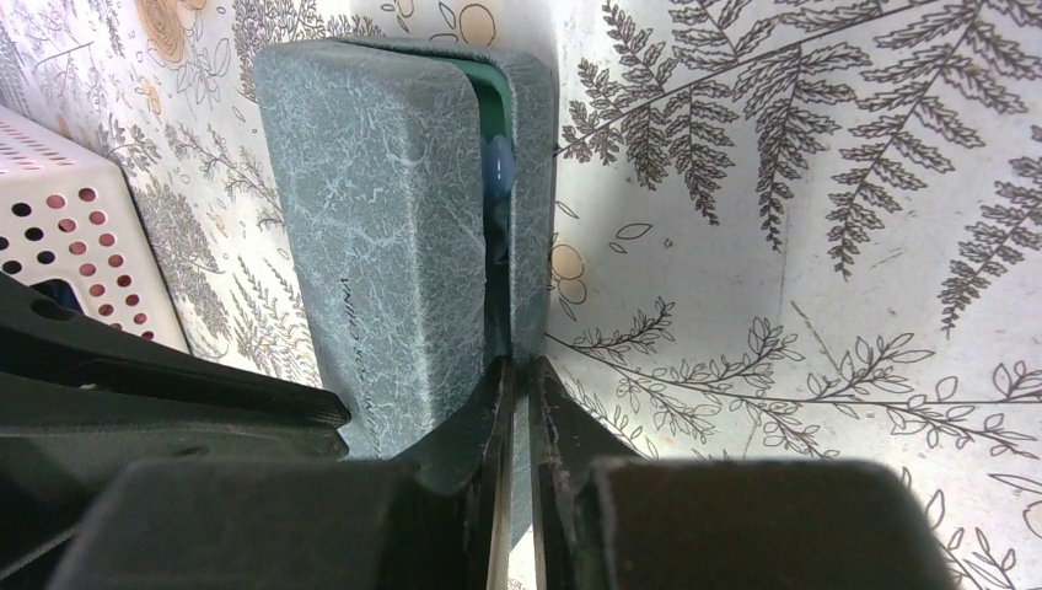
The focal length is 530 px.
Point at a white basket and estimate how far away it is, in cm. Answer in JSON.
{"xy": [74, 240], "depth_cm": 31.6}
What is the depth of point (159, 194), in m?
0.306
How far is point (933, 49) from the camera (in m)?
0.077
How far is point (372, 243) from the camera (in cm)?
11.3
